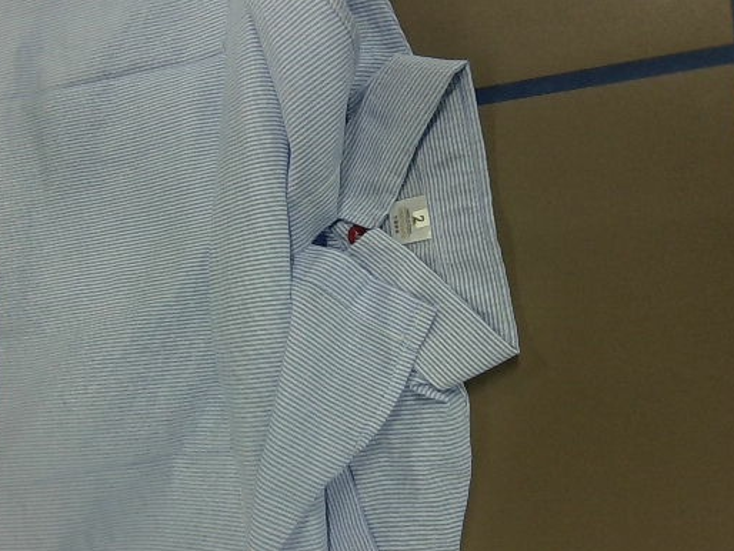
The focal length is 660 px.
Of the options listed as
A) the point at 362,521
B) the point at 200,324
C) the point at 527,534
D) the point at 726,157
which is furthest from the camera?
the point at 200,324

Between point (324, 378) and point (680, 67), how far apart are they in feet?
0.82

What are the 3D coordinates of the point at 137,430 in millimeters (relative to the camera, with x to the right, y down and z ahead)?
(-151, 102, 434)

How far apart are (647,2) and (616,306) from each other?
0.16m

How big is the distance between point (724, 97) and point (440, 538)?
273mm

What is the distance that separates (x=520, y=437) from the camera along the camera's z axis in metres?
0.36

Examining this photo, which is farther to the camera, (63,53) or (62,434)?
(63,53)

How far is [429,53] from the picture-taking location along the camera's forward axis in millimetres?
383

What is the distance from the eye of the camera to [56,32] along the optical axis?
48.6 cm

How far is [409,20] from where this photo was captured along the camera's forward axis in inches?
15.26

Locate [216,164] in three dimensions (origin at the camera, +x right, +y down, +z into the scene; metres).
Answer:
(-0.097, -0.071, 0.422)

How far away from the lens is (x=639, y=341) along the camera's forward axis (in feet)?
1.11

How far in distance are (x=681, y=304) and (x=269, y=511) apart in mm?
249

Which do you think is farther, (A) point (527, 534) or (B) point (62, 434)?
(B) point (62, 434)

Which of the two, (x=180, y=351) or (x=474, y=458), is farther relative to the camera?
(x=180, y=351)

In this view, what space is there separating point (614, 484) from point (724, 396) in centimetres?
6.9

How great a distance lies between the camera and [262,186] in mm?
386

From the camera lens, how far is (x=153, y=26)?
456mm

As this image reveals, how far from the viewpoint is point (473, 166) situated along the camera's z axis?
14.54 inches

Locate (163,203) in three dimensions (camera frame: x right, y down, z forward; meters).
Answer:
(-0.136, -0.048, 0.440)

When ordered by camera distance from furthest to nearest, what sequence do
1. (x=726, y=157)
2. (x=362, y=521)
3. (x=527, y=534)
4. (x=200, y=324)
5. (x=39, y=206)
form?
(x=39, y=206)
(x=200, y=324)
(x=362, y=521)
(x=527, y=534)
(x=726, y=157)

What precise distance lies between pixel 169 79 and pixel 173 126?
0.117 ft

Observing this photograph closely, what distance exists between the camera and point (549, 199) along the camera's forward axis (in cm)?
35.6
